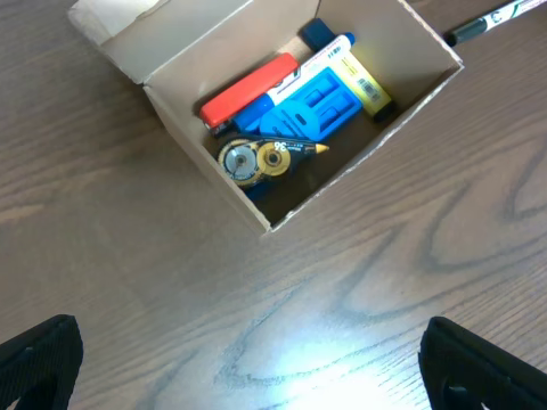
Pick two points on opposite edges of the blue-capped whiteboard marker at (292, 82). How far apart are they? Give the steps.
True size ≈ 14.1 cm
Edge pixels: (235, 127), (354, 36)
Size in pixels = √((354 − 235)² + (127 − 36)²) = 150 px
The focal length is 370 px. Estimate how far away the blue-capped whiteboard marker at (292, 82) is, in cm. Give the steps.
Distance = focal length × true size / size in pixels = 370 × 14.1 / 150 = 34.8 cm
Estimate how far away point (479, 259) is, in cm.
34.8
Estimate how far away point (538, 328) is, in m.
0.340
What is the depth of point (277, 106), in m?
0.332
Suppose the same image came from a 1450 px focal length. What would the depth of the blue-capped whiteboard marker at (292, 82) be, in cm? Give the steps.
Distance = focal length × true size / size in pixels = 1450 × 14.1 / 150 = 136.3 cm
